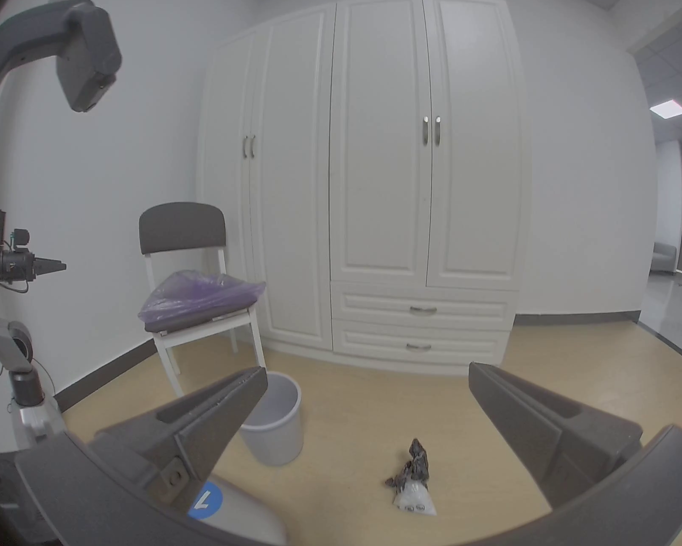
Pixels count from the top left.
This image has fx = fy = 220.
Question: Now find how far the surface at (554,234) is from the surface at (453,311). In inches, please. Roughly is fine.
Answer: roughly 42 in

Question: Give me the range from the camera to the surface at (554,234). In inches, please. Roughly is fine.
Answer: roughly 42 in

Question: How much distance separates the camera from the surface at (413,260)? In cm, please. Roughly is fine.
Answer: roughly 82 cm

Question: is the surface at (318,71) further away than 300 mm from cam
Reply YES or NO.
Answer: YES

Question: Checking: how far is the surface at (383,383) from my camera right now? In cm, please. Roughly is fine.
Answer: roughly 93 cm

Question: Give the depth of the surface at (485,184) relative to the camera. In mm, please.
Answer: roughly 666 mm

